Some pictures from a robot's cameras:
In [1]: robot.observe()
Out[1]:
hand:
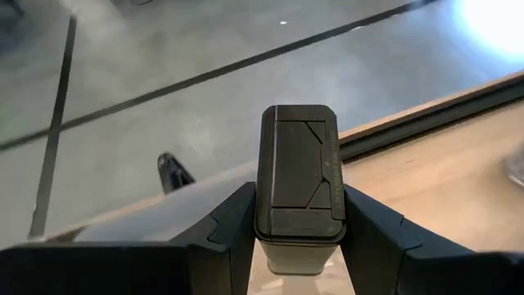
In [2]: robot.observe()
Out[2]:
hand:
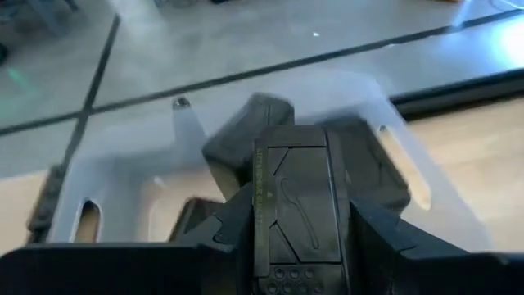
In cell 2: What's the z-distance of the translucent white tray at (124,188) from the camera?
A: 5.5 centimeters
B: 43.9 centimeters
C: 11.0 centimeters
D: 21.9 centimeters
D
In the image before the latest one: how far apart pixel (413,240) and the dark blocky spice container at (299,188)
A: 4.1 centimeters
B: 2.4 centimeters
A
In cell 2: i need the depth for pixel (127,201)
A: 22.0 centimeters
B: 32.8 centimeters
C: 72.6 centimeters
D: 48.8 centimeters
A
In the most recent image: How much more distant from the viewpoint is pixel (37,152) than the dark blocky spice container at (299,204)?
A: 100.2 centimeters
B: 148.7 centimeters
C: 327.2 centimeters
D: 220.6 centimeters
B
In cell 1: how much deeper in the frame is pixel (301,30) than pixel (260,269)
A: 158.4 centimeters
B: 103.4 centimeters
A
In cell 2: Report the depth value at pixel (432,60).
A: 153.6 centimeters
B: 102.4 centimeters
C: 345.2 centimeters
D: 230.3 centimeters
A
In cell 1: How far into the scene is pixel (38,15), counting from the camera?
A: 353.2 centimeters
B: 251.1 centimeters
B
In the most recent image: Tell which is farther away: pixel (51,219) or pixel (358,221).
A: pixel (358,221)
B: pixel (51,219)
B
